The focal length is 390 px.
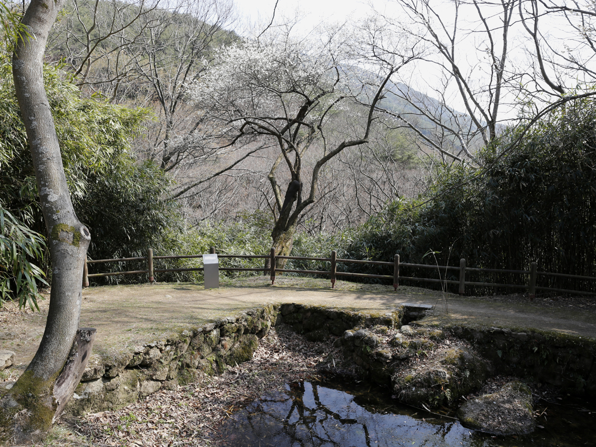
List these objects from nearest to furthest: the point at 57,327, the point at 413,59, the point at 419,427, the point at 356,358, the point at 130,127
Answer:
1. the point at 57,327
2. the point at 419,427
3. the point at 356,358
4. the point at 130,127
5. the point at 413,59

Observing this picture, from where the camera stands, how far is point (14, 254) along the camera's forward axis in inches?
131

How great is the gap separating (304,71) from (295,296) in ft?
20.3

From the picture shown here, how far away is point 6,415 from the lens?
127 inches

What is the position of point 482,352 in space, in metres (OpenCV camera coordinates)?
(2.65, 1.85, 5.61)

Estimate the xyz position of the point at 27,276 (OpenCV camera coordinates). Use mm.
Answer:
(-2386, 471, 3479)

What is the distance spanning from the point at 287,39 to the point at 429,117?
197 inches

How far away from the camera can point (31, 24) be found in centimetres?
370

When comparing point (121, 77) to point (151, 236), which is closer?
point (151, 236)

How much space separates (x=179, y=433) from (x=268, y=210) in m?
11.9

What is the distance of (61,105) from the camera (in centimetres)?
617

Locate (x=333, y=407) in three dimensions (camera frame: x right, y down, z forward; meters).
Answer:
(0.45, 2.34, 5.00)

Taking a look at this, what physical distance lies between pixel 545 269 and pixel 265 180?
1290 cm

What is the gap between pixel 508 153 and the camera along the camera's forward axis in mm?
7053

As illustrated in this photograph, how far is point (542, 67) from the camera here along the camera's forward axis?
9204 mm

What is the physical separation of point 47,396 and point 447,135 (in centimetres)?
1310

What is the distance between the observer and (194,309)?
6.38 m

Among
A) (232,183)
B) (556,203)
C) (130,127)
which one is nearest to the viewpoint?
(556,203)

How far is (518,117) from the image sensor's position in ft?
24.6

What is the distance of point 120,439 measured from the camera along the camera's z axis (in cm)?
379

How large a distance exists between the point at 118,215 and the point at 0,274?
2.52 m

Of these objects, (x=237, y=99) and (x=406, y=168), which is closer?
(x=237, y=99)

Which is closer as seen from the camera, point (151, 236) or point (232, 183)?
point (151, 236)
